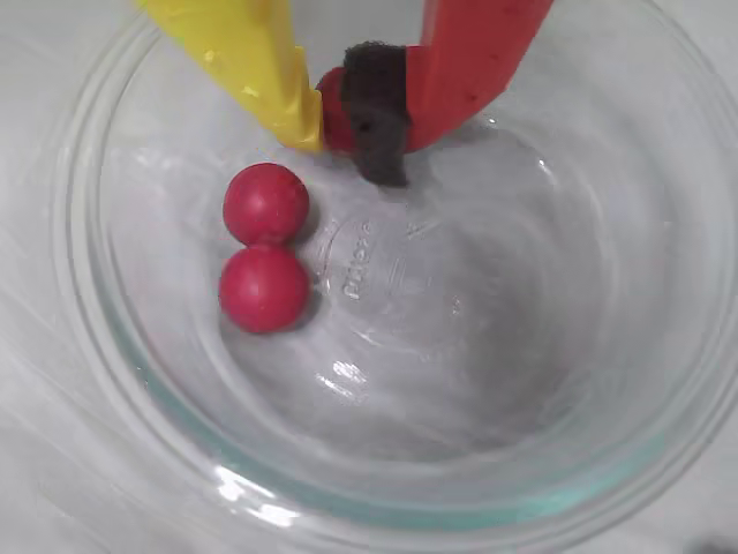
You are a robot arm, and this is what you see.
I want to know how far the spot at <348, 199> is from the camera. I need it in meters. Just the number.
0.117
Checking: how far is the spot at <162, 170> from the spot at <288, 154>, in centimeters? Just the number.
5.5
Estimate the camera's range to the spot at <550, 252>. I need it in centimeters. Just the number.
11.7
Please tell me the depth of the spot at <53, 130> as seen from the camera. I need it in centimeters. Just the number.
11.9
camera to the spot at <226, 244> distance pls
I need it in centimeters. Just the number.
12.0
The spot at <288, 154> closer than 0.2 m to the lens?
Yes
